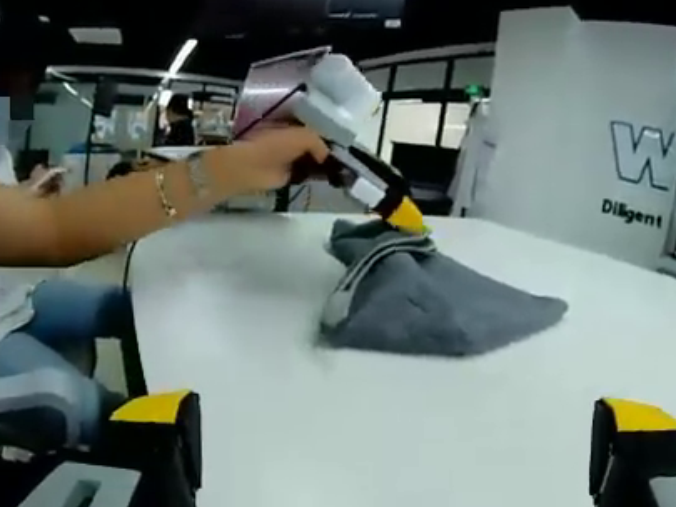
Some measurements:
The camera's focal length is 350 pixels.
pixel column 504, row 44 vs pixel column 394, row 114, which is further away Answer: pixel column 394, row 114
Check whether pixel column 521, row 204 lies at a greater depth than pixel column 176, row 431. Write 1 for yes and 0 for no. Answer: 1
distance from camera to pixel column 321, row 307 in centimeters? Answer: roughly 36 centimeters
